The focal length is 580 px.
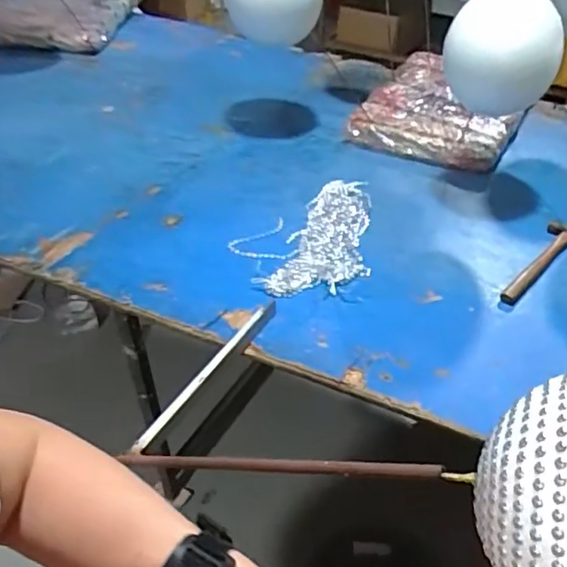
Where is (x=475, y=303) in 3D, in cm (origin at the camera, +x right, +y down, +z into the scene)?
(32.6, 3.4, 97.3)

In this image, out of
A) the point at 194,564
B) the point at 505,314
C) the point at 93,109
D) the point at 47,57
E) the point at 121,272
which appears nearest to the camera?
the point at 194,564

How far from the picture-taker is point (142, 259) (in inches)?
42.83

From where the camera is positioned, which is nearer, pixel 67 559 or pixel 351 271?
pixel 67 559

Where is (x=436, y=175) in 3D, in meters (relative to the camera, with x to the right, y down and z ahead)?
(0.351, -0.242, 1.358)

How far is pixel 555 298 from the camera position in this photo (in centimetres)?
100.1

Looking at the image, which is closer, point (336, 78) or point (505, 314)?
point (505, 314)

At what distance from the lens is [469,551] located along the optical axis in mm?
1069

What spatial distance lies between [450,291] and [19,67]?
1.616 metres

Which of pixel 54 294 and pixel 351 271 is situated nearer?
pixel 351 271

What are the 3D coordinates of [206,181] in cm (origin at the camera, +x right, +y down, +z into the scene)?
(-17.1, -22.4, 140.4)

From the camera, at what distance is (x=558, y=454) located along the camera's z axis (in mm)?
336

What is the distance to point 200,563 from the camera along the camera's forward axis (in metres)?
0.319

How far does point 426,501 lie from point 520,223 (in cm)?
60.4

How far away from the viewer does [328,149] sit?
1.450 m

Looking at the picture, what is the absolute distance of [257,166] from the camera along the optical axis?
1420 mm

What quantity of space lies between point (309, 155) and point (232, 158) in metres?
0.182

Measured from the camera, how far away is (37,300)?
2.294 meters

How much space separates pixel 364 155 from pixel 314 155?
0.388 feet

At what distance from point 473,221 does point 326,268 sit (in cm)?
37.8

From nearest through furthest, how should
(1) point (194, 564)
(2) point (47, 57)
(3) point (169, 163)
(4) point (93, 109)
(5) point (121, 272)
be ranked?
(1) point (194, 564), (5) point (121, 272), (3) point (169, 163), (4) point (93, 109), (2) point (47, 57)

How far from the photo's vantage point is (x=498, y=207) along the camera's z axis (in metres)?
1.244

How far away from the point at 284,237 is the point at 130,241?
0.296 meters
